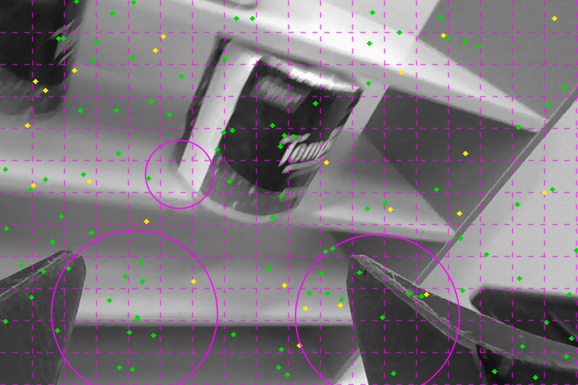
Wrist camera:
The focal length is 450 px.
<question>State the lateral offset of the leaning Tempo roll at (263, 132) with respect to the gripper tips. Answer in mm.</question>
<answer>I need to move sideways to line up with the leaning Tempo roll at (263, 132), and the move is 26 mm to the right.</answer>
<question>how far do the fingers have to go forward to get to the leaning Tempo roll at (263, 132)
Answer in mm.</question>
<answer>Projected onto the approach axis, the distance from the fingertips to the leaning Tempo roll at (263, 132) comes to 143 mm.</answer>
